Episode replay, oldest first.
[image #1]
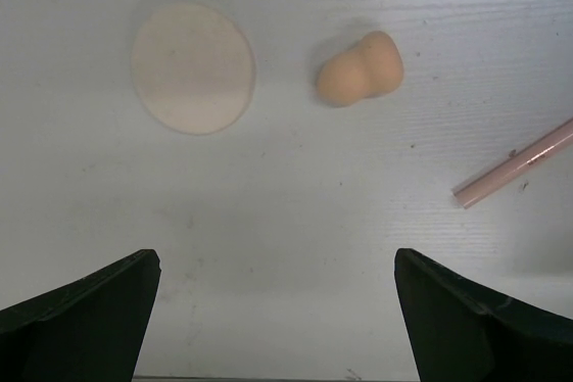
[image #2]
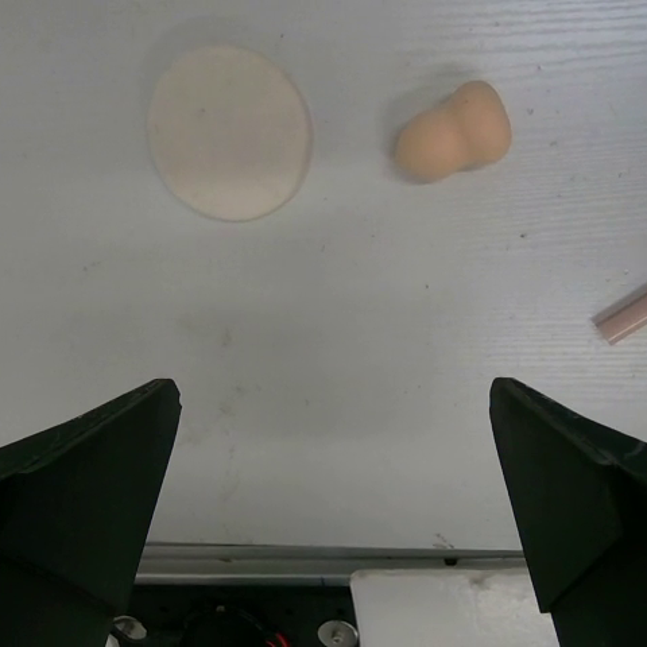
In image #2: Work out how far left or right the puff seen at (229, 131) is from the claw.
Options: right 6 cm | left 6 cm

left 6 cm

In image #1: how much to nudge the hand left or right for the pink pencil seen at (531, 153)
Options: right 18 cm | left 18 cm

right 18 cm

